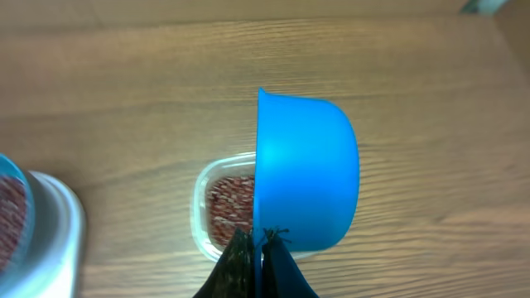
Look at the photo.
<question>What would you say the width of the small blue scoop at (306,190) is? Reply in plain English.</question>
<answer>4.3 cm wide.</answer>
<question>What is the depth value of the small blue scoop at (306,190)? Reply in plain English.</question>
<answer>Close to 10.6 cm.</answer>
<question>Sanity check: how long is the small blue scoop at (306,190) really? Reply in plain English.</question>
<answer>Estimated 6.8 cm.</answer>
